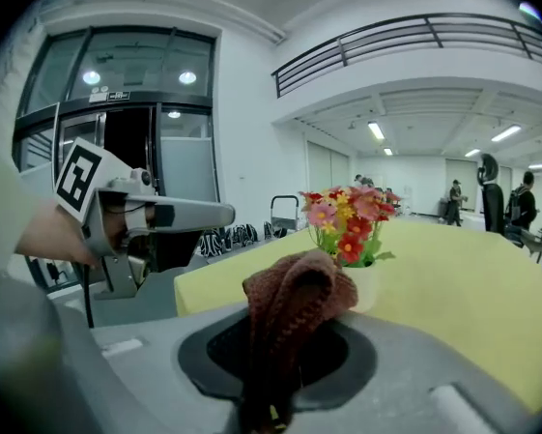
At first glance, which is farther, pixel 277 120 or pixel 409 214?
pixel 409 214

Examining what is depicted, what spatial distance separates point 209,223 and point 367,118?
13.604 feet

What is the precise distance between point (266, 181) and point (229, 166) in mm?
820

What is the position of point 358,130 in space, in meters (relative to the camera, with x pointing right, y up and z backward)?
(2.433, 2.509, -3.425)

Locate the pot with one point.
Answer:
(367, 285)

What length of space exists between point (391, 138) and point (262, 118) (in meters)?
4.032

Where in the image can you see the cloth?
[293,292]

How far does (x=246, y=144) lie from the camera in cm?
255.8

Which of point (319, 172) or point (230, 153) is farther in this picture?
point (319, 172)

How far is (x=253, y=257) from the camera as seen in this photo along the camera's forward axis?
1.340ft

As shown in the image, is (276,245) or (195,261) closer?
(276,245)

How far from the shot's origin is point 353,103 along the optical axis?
2238 mm

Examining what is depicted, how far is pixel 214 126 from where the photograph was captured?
2.278 metres

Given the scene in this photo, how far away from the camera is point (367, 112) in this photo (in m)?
2.439

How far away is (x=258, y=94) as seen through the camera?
253.1 cm

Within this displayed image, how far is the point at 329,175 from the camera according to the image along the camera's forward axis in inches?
187.68

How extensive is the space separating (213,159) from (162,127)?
40.53 inches

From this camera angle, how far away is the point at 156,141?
1.796m

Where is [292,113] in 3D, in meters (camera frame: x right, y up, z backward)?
(0.376, 1.968, -2.462)
